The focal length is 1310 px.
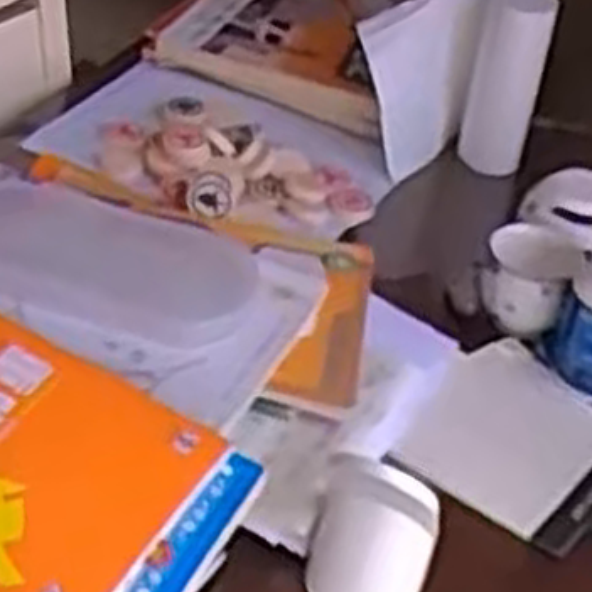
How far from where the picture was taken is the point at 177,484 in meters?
0.710

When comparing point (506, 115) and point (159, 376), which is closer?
point (159, 376)

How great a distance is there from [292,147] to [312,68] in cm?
10.1

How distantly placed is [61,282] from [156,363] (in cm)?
9.5

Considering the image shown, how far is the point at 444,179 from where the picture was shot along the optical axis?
3.832 ft

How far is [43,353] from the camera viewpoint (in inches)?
30.25

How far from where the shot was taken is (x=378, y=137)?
1.158 meters

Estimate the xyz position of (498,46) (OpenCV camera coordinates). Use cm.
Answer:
(17.0, -21.1, 112.1)

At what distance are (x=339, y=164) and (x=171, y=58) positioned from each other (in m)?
0.203

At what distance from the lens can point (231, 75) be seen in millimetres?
1205

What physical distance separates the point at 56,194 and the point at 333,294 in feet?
0.735

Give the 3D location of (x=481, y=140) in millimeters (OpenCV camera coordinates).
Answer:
(160, -135, 1162)

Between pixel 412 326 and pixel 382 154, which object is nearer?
pixel 412 326

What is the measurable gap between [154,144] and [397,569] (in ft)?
1.562

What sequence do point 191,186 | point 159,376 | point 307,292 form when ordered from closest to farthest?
point 159,376 < point 307,292 < point 191,186

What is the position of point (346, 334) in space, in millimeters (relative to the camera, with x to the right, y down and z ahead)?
(32, 24, 871)

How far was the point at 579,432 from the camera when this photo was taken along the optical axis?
91.4 centimetres

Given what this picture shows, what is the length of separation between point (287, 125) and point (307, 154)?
0.047m

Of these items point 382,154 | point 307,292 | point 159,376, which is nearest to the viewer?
point 159,376

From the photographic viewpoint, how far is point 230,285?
87.7 cm

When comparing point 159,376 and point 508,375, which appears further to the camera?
point 508,375

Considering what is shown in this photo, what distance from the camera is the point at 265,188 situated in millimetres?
1102

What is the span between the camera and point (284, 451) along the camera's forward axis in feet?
2.722
